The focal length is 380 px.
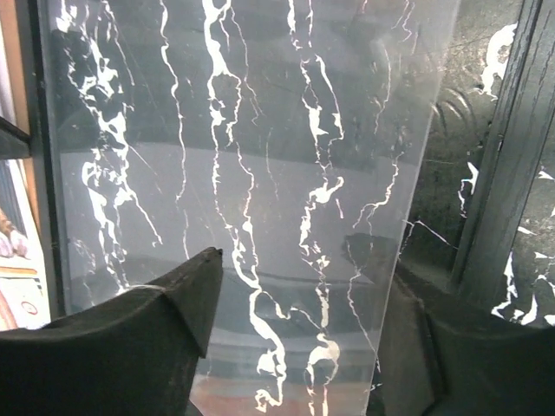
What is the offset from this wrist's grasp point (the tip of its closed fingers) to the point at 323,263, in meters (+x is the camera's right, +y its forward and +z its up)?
(0.021, 0.068, -0.013)

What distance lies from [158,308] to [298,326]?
6.29 inches

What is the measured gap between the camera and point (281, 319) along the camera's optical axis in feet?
0.794

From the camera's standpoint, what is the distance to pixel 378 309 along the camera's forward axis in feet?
0.675

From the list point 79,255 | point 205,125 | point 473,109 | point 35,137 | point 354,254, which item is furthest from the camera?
point 79,255

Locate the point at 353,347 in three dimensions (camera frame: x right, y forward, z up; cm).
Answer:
(4.5, 22.0, -8.4)

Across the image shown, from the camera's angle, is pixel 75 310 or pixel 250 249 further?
pixel 75 310

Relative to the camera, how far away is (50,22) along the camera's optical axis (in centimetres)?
28.5

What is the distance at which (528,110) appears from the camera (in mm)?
149

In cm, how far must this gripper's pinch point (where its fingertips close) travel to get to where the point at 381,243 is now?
6.8

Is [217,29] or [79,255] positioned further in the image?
[79,255]

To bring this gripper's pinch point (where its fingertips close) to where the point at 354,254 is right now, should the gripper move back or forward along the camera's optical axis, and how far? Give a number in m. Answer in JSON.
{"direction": "forward", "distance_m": 0.057}

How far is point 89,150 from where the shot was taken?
0.976 ft

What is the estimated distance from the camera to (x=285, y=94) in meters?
0.205

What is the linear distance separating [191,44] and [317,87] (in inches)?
3.41

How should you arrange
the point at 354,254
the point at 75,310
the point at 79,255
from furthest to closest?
the point at 75,310
the point at 79,255
the point at 354,254

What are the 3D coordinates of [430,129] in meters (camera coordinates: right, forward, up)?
(0.072, 0.171, 0.037)

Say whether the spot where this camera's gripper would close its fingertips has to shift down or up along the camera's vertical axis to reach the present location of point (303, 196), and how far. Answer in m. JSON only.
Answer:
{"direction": "up", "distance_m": 0.026}

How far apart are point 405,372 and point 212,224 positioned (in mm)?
181

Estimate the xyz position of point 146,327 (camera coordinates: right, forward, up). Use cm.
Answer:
(-2.8, 8.4, -2.6)

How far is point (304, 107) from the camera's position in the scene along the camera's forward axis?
20.1 cm

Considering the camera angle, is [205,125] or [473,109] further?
[205,125]

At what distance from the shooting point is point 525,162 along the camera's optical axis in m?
0.154

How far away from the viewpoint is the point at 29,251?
0.371 meters

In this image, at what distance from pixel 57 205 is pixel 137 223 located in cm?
9.5

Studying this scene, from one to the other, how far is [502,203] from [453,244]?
0.030 metres

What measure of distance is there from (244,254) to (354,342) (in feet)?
0.287
